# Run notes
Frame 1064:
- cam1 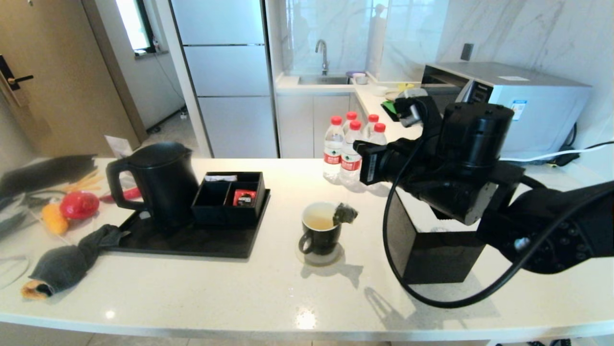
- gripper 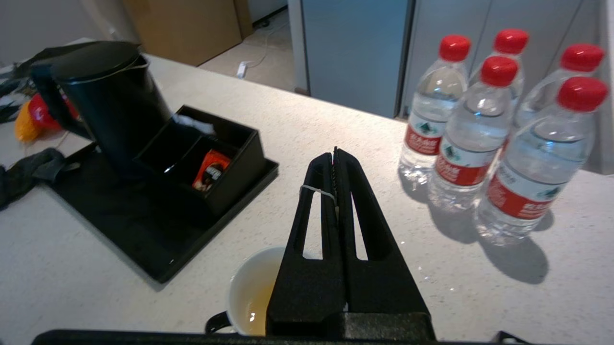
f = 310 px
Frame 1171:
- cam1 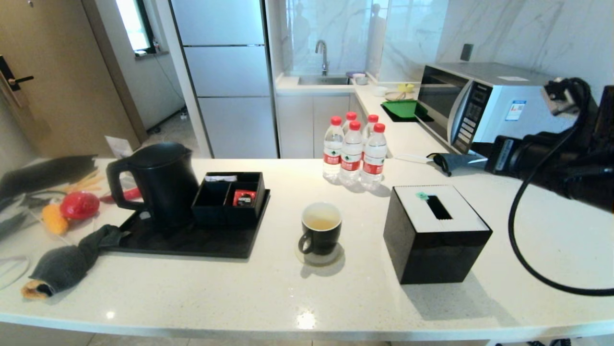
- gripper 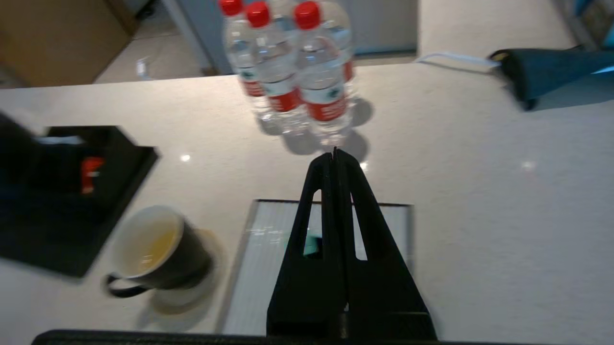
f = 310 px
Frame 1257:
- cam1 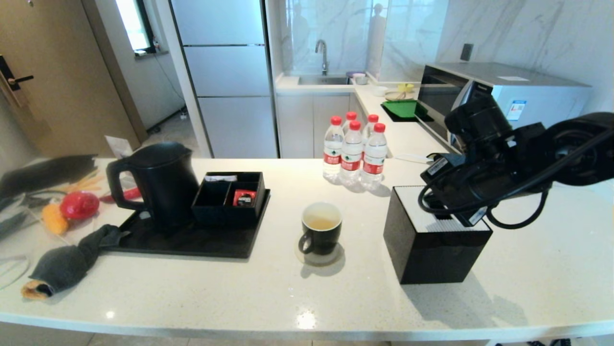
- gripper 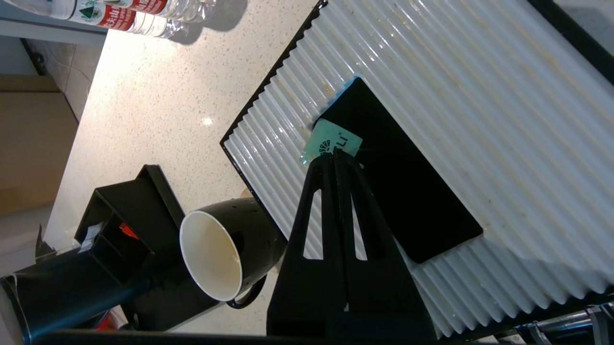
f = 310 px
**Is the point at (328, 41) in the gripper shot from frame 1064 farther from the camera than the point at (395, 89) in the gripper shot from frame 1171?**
yes

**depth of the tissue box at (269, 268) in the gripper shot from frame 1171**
0.24m

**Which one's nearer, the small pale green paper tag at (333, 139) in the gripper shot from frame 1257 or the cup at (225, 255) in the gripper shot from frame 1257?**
the small pale green paper tag

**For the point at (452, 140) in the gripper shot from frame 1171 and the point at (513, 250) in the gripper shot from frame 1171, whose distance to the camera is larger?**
the point at (452, 140) in the gripper shot from frame 1171

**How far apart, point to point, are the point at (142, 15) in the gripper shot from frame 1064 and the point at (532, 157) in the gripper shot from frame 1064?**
2.49m

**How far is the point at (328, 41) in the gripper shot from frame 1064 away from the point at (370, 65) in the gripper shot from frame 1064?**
0.27m

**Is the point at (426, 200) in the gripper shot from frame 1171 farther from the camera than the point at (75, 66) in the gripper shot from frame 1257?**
no

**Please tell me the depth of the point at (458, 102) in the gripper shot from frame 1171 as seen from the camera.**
0.48m

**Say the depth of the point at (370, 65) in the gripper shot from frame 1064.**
1.54m

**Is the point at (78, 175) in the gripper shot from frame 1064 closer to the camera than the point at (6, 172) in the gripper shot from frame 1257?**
yes

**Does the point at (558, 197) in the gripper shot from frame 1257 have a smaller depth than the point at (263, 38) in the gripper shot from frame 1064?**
yes

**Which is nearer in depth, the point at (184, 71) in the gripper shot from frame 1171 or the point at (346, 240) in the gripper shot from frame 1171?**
the point at (346, 240) in the gripper shot from frame 1171

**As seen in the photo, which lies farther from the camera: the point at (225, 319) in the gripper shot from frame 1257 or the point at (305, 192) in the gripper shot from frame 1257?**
the point at (225, 319) in the gripper shot from frame 1257

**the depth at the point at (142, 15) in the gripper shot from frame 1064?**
2.09m

